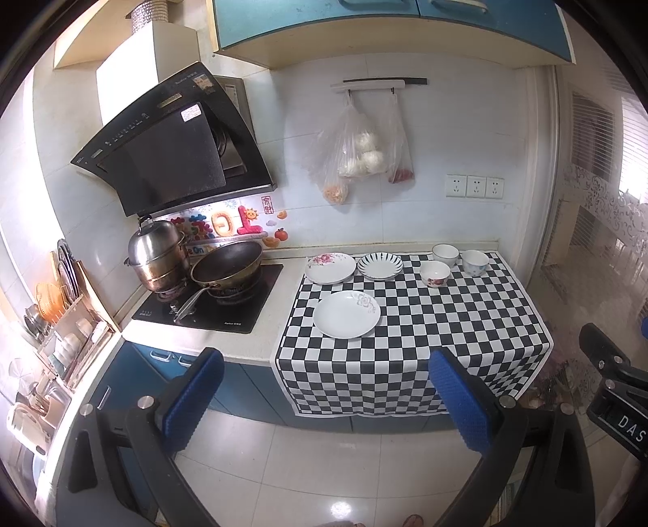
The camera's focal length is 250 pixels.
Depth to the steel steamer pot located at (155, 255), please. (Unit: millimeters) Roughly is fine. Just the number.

890

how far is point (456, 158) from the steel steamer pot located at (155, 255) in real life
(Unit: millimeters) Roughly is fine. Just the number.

1299

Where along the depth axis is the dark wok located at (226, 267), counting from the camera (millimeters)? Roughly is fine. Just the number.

1017

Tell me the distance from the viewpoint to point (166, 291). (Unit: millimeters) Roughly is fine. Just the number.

1002

